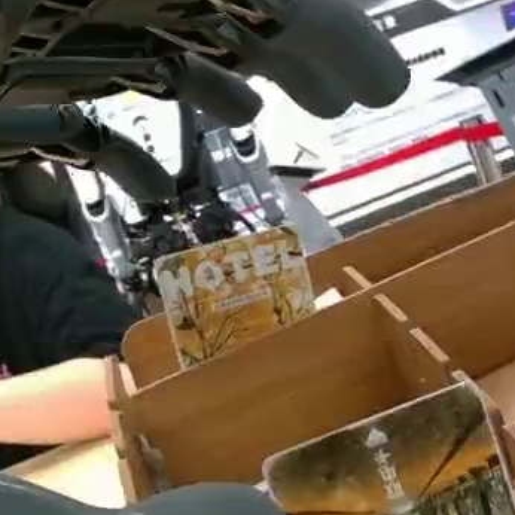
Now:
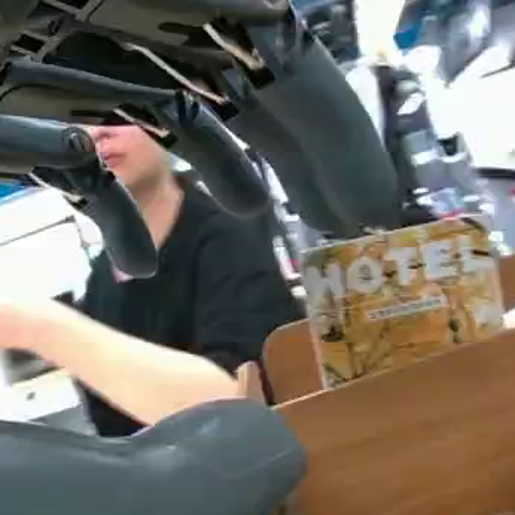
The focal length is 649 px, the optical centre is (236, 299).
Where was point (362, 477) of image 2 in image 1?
[215, 435]
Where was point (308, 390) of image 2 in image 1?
[169, 372]
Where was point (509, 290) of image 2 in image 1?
[316, 281]
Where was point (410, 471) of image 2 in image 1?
[252, 426]
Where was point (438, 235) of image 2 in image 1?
[263, 241]
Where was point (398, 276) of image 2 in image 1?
[234, 274]
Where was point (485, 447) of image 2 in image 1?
[306, 401]
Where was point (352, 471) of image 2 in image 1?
[207, 431]
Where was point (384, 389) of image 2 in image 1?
[229, 364]
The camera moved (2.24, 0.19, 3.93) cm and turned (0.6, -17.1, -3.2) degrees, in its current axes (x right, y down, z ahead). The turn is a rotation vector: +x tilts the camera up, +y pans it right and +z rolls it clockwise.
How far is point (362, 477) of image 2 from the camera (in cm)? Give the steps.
Same point in image 1: (215, 435)
Lens distortion: small
With the camera's turn undone = (215, 435) rotated by (-0.6, 17.1, 3.2) degrees = (405, 451)
Parallax in x = 405 - 362 = 43 px
Pixels from centre = 405 - 236 = 169 px
Depth = (focal length * move right - pixels from centre * move ahead) / parallax = (649 * 2.24 - 169 * 3.93) / 43 = (1453.76 - 664.17) / 43 = 789.59 / 43 = 18.4 cm
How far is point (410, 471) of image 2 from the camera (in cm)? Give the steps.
Same point in image 1: (252, 426)
Lens distortion: small
With the camera's turn undone = (252, 426) rotated by (-0.6, 17.1, 3.2) degrees = (446, 446)
Parallax in x = 446 - 410 = 36 px
Pixels from centre = 446 - 236 = 210 px
Depth = (focal length * move right - pixels from centre * move ahead) / parallax = (649 * 2.24 - 210 * 3.93) / 36 = (1453.76 - 825.3) / 36 = 628.46 / 36 = 17.5 cm
